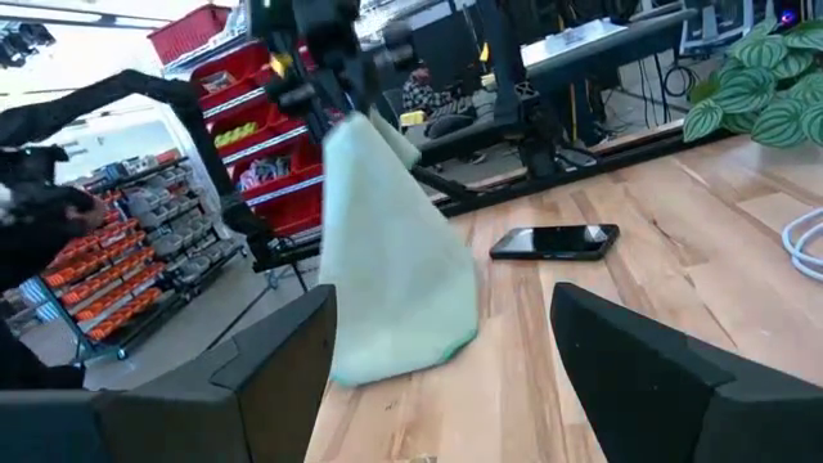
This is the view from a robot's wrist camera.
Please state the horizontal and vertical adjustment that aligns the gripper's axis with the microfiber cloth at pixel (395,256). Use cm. left 2.7 / down 10.6
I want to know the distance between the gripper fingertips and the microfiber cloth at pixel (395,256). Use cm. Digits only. 29.0
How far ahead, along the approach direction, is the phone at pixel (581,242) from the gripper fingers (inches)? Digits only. 14.3
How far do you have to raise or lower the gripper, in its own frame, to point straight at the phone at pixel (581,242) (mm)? down 130
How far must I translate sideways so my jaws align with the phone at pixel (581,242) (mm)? right 192
